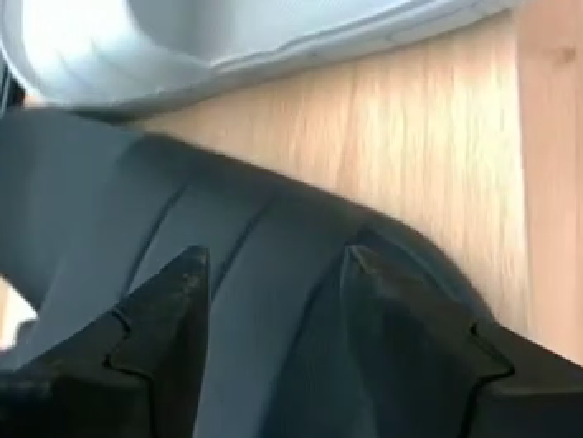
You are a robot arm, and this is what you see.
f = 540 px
Along the approach vector, what's the offset from the TCP to the black slide?
a. 5.5 centimetres
b. 8.8 centimetres
b. 8.8 centimetres
Am I to the right of the black slide, meaning I should slide left?
a. No
b. Yes
b. Yes
